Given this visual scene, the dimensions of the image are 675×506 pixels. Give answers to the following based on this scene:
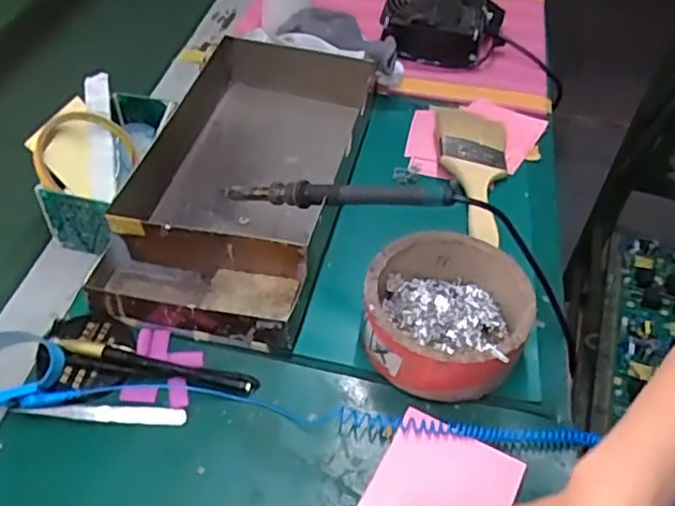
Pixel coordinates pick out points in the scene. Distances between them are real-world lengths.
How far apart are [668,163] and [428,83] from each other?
537 mm

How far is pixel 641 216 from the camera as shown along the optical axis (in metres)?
1.18

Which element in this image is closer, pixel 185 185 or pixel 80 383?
pixel 80 383

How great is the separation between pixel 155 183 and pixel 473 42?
40.3 centimetres

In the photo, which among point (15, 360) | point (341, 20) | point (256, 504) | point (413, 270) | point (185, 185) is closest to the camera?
point (256, 504)

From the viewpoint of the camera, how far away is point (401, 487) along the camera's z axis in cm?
42.3

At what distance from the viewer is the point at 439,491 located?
1.387ft

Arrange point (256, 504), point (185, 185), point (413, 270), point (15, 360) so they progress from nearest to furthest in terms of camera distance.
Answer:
point (256, 504) → point (15, 360) → point (413, 270) → point (185, 185)

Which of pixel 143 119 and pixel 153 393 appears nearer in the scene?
pixel 153 393

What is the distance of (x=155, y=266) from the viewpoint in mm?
519

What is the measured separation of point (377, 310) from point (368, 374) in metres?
0.06

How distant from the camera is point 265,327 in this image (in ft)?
1.51

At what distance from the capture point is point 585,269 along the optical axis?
4.244 ft

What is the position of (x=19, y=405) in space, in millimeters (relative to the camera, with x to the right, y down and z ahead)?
(-215, 103, 436)

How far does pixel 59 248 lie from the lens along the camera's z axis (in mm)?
546

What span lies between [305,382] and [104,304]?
6.48 inches

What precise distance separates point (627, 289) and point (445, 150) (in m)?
0.65

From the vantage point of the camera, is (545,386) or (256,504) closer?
(256,504)

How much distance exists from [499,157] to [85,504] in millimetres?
476

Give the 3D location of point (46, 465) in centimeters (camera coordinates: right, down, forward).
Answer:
(-19.2, 14.0, 42.6)

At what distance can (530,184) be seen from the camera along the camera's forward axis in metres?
0.64

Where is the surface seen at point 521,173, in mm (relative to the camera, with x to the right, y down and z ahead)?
(185, -81, 651)

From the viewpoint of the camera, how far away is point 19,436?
0.43 m
